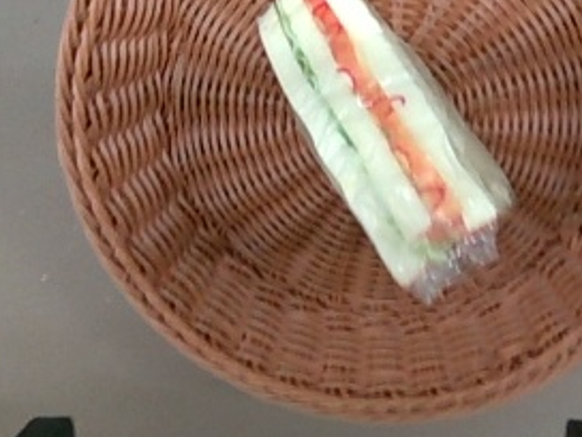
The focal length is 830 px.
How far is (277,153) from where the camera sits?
0.414 m

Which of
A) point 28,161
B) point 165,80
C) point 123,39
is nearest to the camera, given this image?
point 123,39

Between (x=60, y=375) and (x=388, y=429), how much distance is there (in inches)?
7.42

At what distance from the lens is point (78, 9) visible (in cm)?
36.2

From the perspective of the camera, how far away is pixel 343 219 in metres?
0.423

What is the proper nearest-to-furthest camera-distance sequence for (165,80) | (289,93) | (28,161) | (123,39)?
(289,93), (123,39), (165,80), (28,161)

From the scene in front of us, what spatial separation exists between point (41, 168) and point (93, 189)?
0.074 m

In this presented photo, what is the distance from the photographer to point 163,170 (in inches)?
16.72

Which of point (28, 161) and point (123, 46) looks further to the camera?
point (28, 161)

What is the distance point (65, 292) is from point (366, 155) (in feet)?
0.747

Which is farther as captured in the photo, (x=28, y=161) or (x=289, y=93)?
(x=28, y=161)

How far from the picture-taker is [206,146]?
1.382 feet

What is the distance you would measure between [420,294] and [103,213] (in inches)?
6.44

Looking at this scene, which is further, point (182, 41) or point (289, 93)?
point (182, 41)

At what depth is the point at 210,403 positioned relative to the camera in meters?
0.488

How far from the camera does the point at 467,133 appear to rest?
1.091ft

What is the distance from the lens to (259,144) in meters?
0.414

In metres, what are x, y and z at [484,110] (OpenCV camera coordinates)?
(0.093, -0.052, 0.390)

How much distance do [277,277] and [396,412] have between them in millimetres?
93

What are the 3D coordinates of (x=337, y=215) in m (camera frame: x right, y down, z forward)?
(0.024, -0.002, 0.423)

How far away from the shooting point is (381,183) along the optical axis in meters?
0.309

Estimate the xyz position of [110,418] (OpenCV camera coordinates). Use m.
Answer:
(-0.102, 0.114, 0.500)

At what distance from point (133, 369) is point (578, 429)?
377 mm
